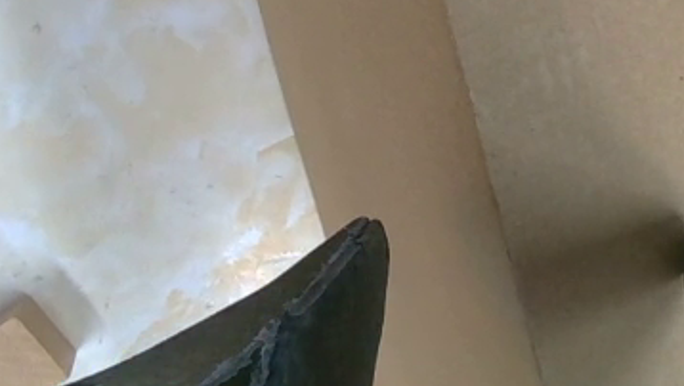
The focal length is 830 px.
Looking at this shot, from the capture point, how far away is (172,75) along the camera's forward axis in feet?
0.96

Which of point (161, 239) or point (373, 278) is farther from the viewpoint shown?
point (161, 239)

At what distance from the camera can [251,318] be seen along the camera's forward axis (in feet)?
0.34

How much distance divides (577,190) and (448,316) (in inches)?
2.07

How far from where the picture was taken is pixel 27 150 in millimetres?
290

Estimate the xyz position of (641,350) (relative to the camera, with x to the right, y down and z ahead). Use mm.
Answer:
(52, 28, 140)

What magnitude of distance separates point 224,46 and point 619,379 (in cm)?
19.6

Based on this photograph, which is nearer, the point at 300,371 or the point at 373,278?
the point at 300,371

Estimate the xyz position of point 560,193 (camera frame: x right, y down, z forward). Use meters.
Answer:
(0.036, 0.000, 0.133)

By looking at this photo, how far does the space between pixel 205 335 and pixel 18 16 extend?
214mm

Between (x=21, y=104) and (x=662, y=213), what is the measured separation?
0.715 ft

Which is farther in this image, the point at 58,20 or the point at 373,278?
the point at 58,20

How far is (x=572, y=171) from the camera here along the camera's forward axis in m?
0.13

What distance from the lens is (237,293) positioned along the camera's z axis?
309 millimetres

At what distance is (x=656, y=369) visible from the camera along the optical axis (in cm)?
14.1

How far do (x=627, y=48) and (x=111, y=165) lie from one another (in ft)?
0.67

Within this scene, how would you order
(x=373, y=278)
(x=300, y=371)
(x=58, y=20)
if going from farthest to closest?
1. (x=58, y=20)
2. (x=373, y=278)
3. (x=300, y=371)

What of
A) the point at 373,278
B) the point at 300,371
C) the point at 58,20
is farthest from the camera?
the point at 58,20

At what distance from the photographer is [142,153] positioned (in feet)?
0.97

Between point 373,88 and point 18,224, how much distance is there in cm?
16.0

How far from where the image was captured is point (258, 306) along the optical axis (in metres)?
0.11

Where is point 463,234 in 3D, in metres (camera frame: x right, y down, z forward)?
(0.023, 0.008, 0.151)

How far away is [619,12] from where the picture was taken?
0.424 feet
